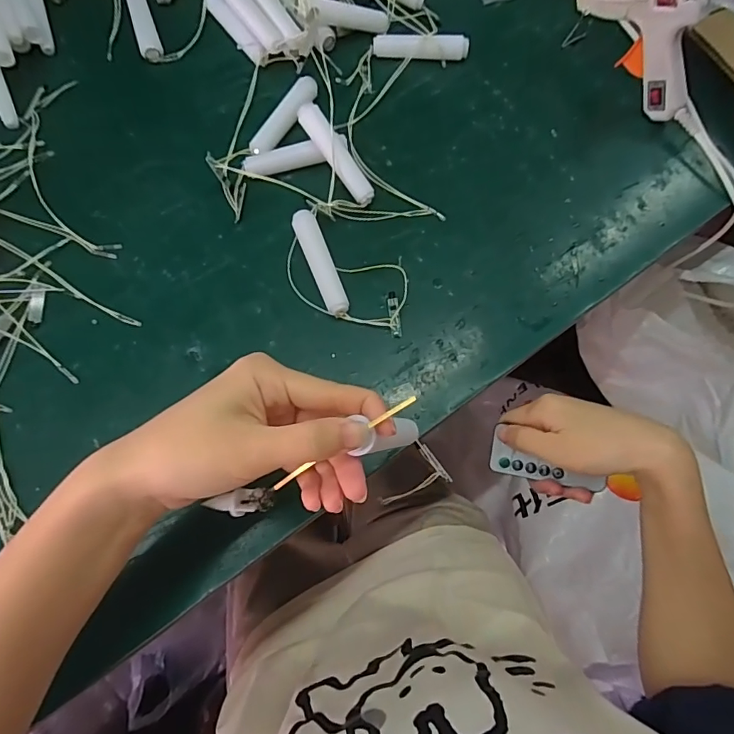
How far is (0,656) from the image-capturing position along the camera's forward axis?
0.223m

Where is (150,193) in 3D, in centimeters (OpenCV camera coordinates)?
(-18.5, -14.8, 41.7)

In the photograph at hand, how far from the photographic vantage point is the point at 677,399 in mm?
621

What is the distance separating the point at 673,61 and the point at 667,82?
0.61 inches

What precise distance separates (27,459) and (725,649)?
1.592ft

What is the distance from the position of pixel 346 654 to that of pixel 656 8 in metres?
0.609

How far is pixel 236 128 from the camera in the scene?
44.0 cm

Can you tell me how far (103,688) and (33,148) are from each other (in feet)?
3.101

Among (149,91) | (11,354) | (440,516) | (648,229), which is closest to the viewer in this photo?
(11,354)

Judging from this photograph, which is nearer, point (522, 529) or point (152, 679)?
point (522, 529)

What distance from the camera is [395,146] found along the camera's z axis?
0.437 meters

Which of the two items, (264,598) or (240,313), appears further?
(264,598)

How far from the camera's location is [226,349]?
374 millimetres

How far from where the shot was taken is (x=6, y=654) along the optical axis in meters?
0.224

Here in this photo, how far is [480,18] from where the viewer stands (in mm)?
490

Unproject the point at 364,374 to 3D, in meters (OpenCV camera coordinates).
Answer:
(-0.001, 0.005, 0.366)

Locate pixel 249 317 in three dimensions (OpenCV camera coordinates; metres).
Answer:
(-0.092, -0.039, 0.380)

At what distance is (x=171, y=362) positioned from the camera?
36.9cm

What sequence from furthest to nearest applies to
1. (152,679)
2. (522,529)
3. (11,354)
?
(152,679) > (522,529) > (11,354)

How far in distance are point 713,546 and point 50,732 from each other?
1083 millimetres

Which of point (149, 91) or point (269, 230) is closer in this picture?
point (269, 230)

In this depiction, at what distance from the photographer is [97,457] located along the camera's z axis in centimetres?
22.0

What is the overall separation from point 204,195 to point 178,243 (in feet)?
0.162
